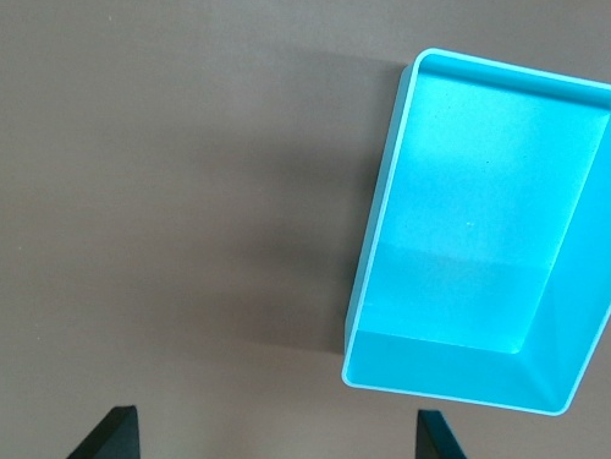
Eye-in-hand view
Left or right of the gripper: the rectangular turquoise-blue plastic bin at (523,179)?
right

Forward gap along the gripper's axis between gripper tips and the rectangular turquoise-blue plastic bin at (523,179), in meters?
0.351

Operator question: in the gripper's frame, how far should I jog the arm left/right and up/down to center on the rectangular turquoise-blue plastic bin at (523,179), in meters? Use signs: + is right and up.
[0.239, 0.094]

